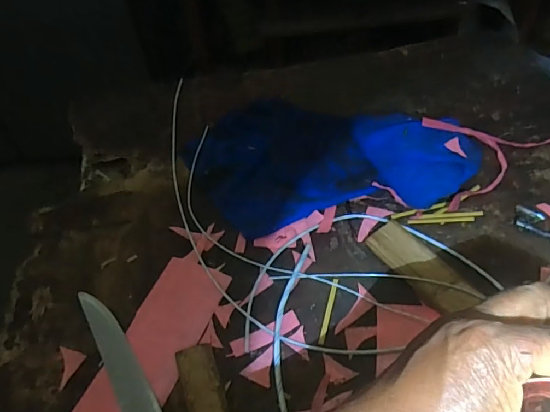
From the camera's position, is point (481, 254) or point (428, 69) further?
point (428, 69)

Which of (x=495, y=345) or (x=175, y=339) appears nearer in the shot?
(x=495, y=345)

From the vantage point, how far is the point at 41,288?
1.517ft

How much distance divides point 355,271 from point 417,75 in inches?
14.27

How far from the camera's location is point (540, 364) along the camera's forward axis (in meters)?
0.199

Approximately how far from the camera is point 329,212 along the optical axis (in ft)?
1.653

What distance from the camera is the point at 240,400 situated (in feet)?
1.262

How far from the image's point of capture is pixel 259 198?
1.700 feet

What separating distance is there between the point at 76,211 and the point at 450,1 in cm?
117.4

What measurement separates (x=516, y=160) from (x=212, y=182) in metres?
0.378

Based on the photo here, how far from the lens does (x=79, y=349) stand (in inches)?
16.59

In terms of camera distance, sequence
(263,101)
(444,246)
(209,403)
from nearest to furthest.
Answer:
(209,403)
(444,246)
(263,101)

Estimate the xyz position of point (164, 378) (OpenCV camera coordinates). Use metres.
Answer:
(-0.101, 0.158, 0.399)

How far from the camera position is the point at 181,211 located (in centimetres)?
51.4

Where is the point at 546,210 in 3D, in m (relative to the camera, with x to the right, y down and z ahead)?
(0.303, 0.005, 0.488)

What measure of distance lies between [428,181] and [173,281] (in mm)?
303

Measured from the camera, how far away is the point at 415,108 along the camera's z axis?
619 millimetres

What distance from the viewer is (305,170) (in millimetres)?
530

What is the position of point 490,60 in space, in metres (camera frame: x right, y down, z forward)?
(0.326, -0.219, 0.659)

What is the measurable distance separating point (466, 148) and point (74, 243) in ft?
1.523

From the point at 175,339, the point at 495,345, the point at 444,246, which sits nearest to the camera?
the point at 495,345

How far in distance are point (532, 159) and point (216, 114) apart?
41.8 centimetres

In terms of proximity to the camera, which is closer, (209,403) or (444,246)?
(209,403)
